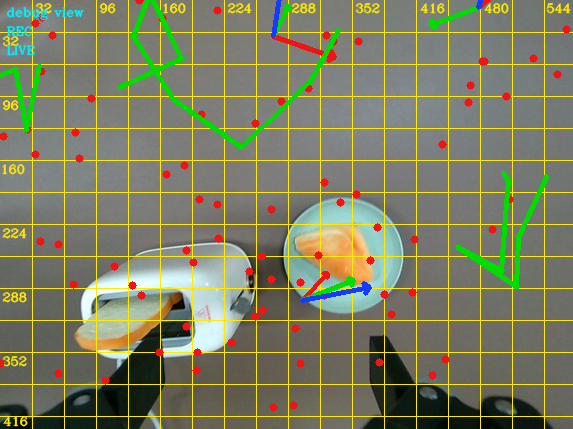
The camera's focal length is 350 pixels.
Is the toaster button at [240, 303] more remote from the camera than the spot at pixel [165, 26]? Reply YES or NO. NO
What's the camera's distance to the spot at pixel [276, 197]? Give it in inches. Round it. 24 inches
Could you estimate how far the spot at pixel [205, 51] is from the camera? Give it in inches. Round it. 23 inches
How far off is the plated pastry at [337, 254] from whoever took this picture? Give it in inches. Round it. 22 inches
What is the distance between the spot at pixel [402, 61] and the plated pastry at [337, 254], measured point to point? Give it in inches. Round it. 13 inches
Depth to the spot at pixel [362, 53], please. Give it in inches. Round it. 22 inches
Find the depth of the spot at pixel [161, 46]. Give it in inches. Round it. 23 inches
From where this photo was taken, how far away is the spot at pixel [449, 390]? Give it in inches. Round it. 24 inches
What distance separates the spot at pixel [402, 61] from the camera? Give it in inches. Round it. 21 inches
